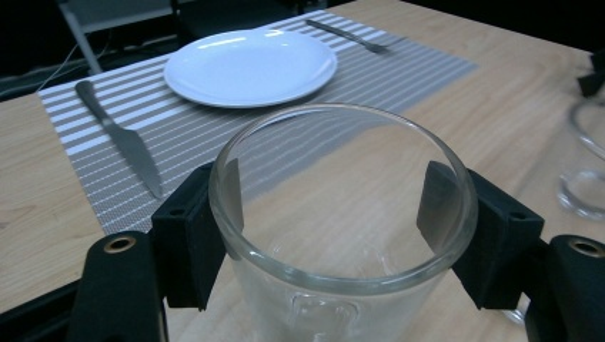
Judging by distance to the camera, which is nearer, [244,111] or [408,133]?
[408,133]

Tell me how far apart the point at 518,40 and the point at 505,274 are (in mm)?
519

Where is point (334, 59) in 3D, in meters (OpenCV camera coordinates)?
(0.038, -0.134, 0.368)

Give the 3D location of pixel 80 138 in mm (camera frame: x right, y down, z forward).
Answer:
(-211, -31, 292)

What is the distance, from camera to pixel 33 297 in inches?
7.21

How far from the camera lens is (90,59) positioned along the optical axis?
4.888ft

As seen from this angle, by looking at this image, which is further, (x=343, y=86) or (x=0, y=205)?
(x=343, y=86)

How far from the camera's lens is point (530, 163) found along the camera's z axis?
0.864 ft

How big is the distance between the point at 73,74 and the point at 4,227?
1.768 meters

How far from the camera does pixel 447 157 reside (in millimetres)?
89

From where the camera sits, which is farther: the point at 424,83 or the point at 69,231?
the point at 424,83

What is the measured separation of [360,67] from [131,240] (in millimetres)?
372

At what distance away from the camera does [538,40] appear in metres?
0.455

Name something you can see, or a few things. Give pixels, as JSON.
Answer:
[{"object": "clear glass", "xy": [341, 214]}]

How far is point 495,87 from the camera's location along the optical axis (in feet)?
1.170

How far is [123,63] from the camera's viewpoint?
5.500 ft

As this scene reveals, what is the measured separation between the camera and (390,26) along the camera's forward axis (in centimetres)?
50.0

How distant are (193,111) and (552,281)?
31.9 cm
